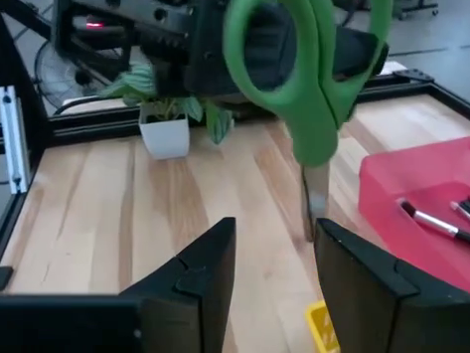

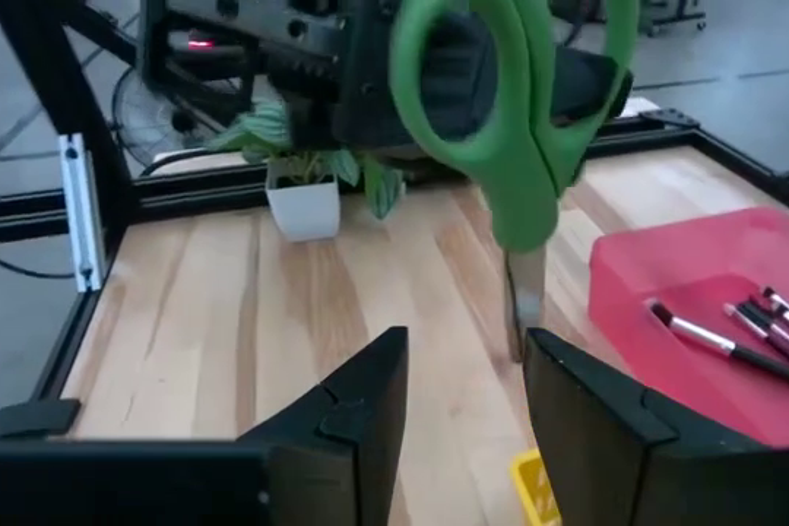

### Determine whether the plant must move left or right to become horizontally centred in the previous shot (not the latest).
right

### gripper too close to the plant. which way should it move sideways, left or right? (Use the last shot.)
right

